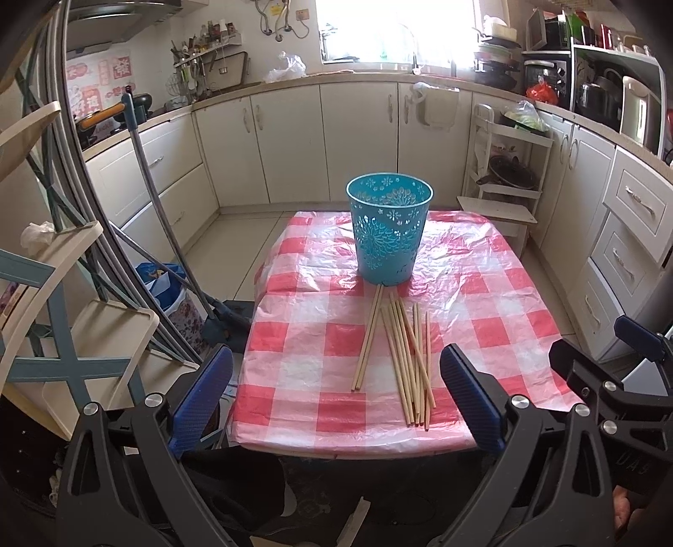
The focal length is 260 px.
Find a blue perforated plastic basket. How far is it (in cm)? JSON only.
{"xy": [389, 229], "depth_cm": 35.5}
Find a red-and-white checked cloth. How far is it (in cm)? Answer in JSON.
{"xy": [496, 320], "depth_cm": 35.8}
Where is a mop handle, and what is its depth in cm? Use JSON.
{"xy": [156, 198], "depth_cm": 44.7}
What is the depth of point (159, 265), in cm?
64.4
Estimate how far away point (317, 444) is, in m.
0.244
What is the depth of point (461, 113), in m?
0.975
